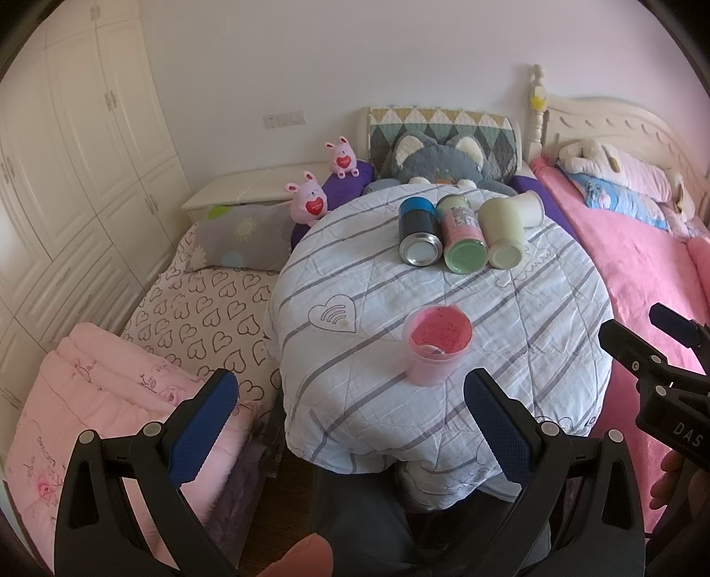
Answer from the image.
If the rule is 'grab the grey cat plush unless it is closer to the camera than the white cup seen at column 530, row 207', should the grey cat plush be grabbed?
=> yes
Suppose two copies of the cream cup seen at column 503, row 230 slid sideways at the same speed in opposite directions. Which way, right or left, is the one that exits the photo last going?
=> left
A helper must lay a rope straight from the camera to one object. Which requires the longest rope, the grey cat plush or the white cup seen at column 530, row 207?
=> the grey cat plush
